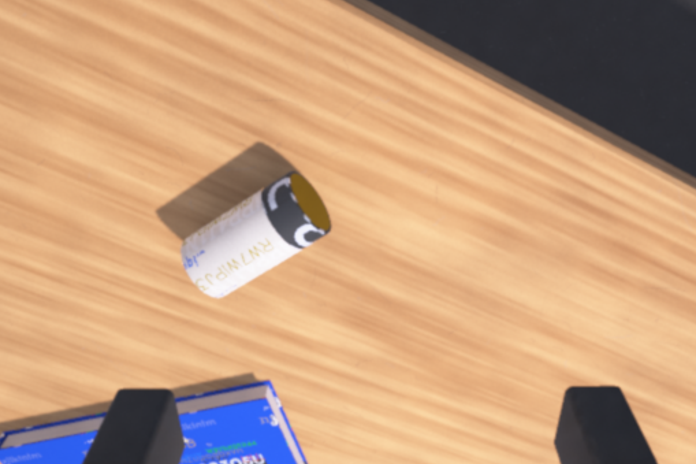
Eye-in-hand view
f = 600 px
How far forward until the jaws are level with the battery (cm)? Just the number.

10.9

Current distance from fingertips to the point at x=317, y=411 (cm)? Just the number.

19.5

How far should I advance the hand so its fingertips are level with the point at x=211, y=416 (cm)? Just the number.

12.1

